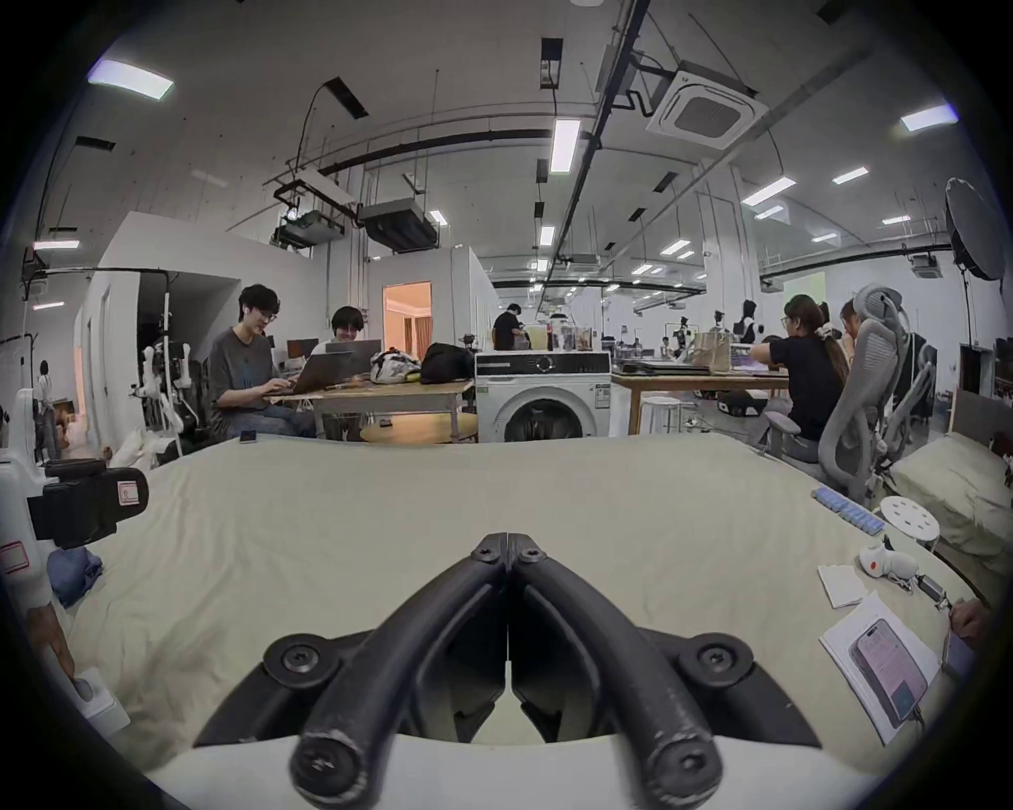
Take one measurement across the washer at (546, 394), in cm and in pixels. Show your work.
Physical size ~ 57.6 cm
Endpoints: (476, 397), (610, 393)
Apparent size = sqrt((610 - 476)**2 + (397 - 393)**2) = 134 px
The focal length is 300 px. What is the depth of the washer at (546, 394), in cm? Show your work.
Distance = focal length * physical size / apparent size = 300 * 57.6 / 134 = 129.0 cm
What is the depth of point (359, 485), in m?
0.642
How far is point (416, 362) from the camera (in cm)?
133.7
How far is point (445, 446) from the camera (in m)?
0.974
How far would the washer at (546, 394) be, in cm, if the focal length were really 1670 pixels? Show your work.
Distance = focal length * physical size / apparent size = 1670 * 57.6 / 134 = 717.9 cm
